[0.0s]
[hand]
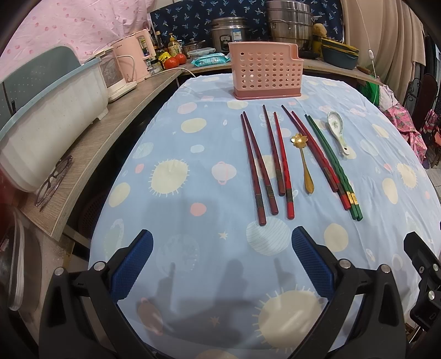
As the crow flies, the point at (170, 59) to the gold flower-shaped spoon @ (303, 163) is 889 millimeters.
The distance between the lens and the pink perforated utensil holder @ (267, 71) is 330 millimeters.
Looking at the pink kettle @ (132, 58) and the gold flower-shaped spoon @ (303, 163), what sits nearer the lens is the gold flower-shaped spoon.
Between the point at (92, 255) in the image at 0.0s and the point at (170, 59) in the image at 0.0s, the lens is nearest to the point at (92, 255) in the image at 0.0s.
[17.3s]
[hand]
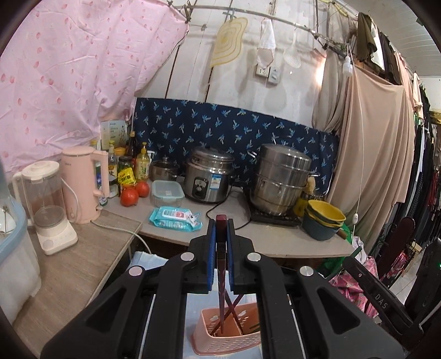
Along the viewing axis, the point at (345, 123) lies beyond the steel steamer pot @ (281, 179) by 166 millimeters.
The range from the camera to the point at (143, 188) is 759 millimeters.
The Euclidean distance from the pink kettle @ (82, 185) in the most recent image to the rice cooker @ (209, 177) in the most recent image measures 555 millimeters.
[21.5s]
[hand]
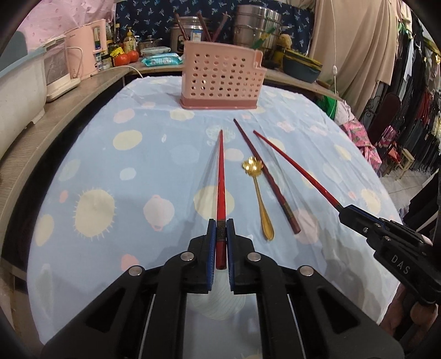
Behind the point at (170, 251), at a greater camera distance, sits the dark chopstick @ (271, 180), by 76 millimeters.
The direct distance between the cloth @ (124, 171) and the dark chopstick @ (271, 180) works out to 200 millimeters.
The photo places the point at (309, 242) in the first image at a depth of 87 millimeters.
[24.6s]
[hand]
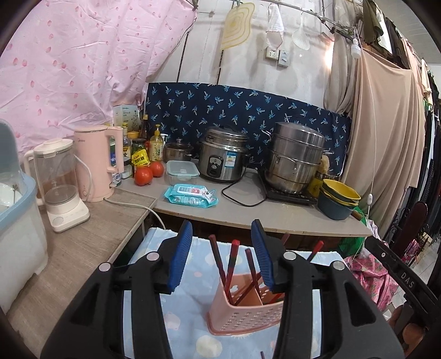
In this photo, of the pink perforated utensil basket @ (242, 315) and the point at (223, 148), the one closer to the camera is the pink perforated utensil basket @ (242, 315).
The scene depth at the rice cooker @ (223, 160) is 806 millimeters.
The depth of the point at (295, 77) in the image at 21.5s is 735 millimeters.
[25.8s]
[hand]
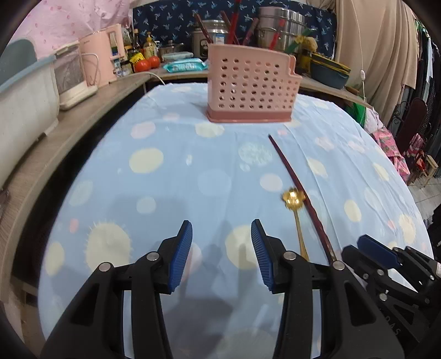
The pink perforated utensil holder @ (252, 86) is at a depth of 261 millimeters.
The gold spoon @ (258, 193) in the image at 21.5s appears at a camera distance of 210 millimeters.
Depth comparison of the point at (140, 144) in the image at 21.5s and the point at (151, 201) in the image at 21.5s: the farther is the point at (140, 144) in the image at 21.5s.
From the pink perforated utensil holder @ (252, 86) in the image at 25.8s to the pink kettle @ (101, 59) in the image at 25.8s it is 578 millimeters.
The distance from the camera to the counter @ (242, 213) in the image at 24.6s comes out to 642 millimeters.
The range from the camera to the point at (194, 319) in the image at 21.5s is 107 millimeters.
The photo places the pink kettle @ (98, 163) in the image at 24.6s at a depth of 434 millimeters.
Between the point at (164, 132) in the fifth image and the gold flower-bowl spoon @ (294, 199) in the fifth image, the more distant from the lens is the point at (164, 132) in the fifth image.
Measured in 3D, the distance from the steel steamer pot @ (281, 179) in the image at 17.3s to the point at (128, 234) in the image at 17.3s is 652 millimeters.
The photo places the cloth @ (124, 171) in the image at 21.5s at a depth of 201 millimeters.
